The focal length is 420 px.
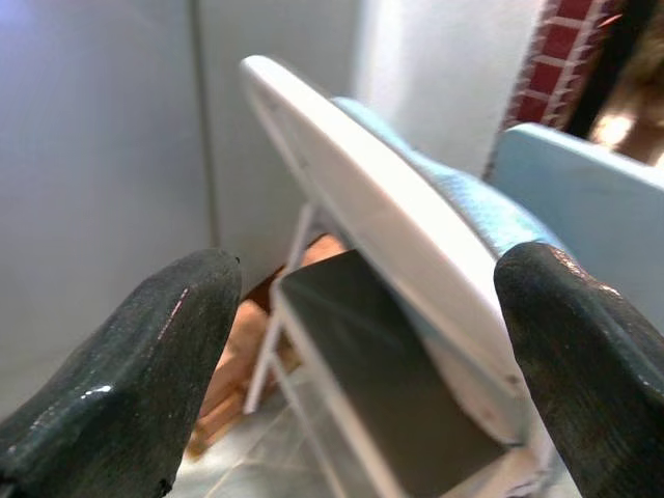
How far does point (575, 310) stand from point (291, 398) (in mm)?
912

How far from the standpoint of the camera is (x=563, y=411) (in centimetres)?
7.5

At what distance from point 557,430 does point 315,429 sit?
871 mm

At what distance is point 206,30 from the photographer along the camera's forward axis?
0.521 m

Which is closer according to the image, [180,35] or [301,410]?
[180,35]

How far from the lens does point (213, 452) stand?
839 mm

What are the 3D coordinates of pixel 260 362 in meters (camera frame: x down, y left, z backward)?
(0.235, 0.137, -0.832)

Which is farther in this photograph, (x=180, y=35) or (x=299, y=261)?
(x=299, y=261)

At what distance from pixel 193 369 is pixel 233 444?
88.5cm

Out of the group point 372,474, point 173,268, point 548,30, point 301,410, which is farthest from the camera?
point 301,410

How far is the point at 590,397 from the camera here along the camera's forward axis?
0.221 ft

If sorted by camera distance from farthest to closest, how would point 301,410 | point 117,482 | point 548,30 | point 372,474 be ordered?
1. point 301,410
2. point 548,30
3. point 372,474
4. point 117,482

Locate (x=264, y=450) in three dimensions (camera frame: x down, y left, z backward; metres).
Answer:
(0.420, 0.133, -0.848)

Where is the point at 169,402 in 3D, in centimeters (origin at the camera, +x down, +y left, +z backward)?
(2.6, 2.6, -6.8)

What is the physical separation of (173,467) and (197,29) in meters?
0.551

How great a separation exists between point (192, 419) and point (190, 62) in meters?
0.538

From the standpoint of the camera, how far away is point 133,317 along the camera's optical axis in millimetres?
66

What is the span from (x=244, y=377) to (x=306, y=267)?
1.096ft

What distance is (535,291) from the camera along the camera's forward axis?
0.083 meters

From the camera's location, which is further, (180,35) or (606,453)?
(180,35)

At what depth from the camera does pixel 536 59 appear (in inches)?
26.08

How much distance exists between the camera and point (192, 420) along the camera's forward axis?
77mm

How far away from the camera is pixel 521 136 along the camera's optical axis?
23.16 inches
